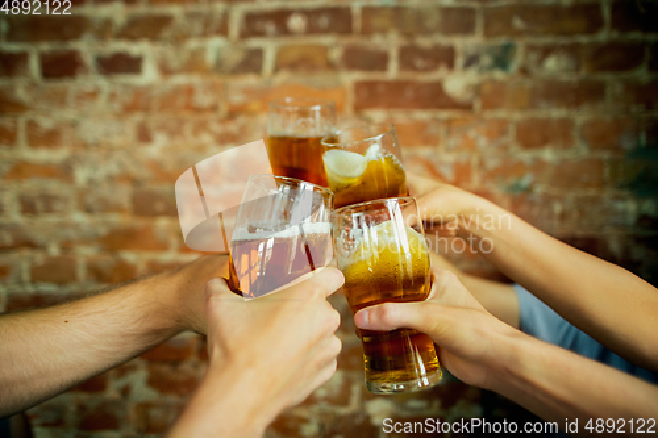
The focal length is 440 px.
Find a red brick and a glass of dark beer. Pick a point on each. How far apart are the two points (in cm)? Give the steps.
Red brick: at (542, 94), depth ≈ 65.9 cm
Glass of dark beer: at (387, 279), depth ≈ 40.2 cm
Gap in the image plane ≈ 35.7 cm
Depth gap = 65.9 - 40.2 = 25.7 cm
Distance = √(gap in the image plane² + depth gap²) = √(35.7² + 25.7²) = 44.0 cm
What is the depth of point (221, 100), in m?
0.682
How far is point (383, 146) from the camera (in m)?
0.467
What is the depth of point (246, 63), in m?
0.674
